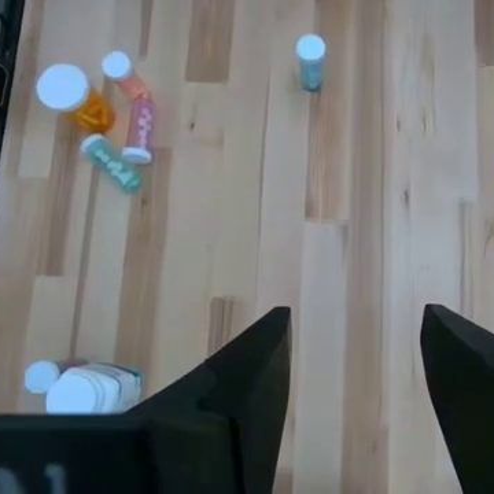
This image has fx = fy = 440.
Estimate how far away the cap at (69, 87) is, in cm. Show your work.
True span ≈ 4.9 cm
Endpoints: (36, 87), (89, 87)
Span in the image = 89 − 36 = 53 px
Distance = focal length × true span ÷ span in the image = 440 × 4.9 ÷ 53 = 40.7 cm
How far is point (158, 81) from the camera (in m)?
0.470
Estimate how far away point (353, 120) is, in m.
0.463
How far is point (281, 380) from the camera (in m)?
0.095
